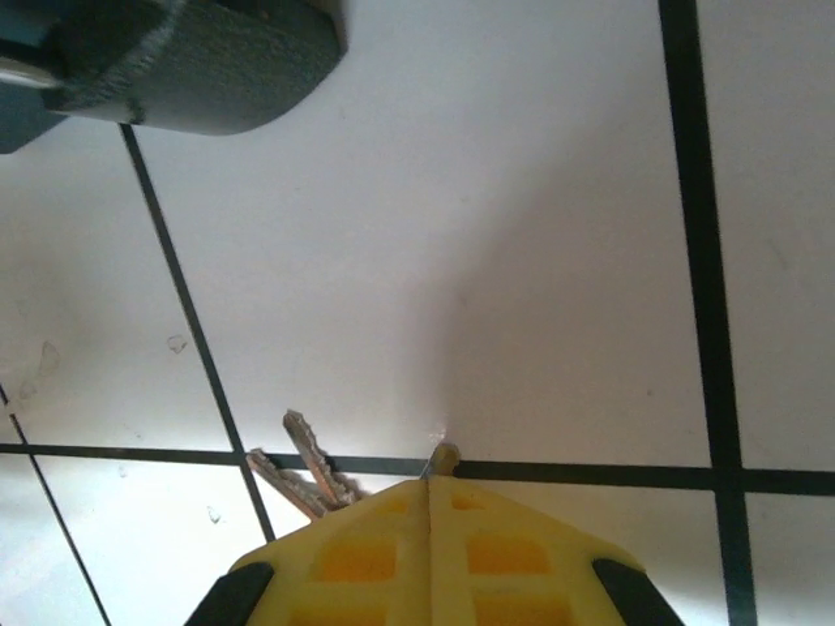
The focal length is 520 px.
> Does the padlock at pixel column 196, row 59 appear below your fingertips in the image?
no
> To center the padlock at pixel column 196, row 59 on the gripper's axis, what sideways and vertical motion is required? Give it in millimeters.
31 to the left and 73 up
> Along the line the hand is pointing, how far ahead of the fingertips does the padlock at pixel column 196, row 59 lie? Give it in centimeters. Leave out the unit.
0.6
